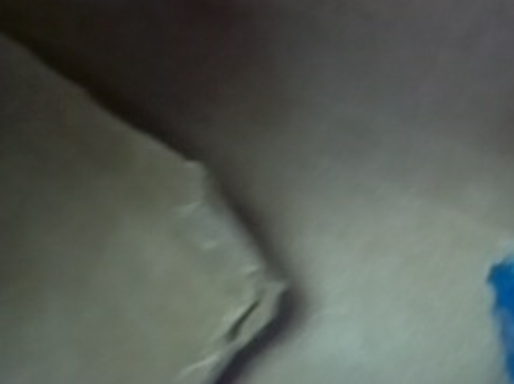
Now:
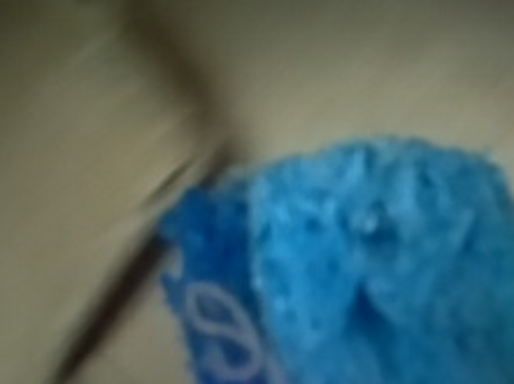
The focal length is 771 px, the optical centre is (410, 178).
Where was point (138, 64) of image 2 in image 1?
[206, 208]
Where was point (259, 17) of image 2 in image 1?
[312, 164]
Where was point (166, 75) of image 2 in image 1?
[231, 218]
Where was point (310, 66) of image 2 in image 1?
[360, 207]
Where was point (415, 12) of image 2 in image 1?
[451, 158]
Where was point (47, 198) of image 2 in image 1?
[122, 331]
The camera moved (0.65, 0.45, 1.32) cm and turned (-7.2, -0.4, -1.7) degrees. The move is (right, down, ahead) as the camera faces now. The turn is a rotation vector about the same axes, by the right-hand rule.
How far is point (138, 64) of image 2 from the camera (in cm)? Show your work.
In image 1: (206, 208)
Lens distortion: small
Without the rotation = (206, 208) rotated by (7.2, 0.4, 1.7) degrees = (212, 105)
Disparity in x = 212 - 138 = 74 px
Pixels from centre = 212 - 410 = -198 px
Depth = (focal length * move right - pixels from centre * move ahead) / disparity = (771 * 0.65 - (-198) * 1.32) / 74 = (501.15 - (-261.36)) / 74 = 762.51 / 74 = 10.3 cm
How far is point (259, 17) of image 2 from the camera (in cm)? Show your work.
In image 1: (312, 164)
Lens distortion: small
Without the rotation = (312, 164) rotated by (7.2, 0.4, 1.7) degrees = (318, 64)
Disparity in x = 318 - 259 = 59 px
Pixels from centre = 318 - 410 = -92 px
Depth = (focal length * move right - pixels from centre * move ahead) / disparity = (771 * 0.65 - (-92) * 1.32) / 59 = (501.15 - (-121.44)) / 59 = 622.59 / 59 = 10.6 cm
